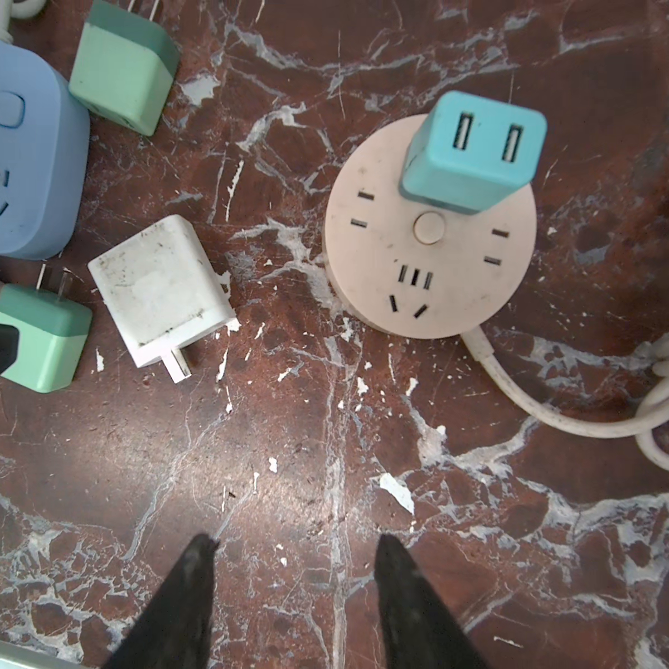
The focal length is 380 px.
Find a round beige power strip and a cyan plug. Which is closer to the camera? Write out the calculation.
Round beige power strip: pixel (424, 268), depth ≈ 18.3 cm
Cyan plug: pixel (473, 156), depth ≈ 13.6 cm
Depths: 13.6 < 18.3
Closer to the camera: cyan plug
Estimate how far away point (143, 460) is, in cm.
22.8
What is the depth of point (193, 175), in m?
0.216
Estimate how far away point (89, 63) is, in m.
0.189
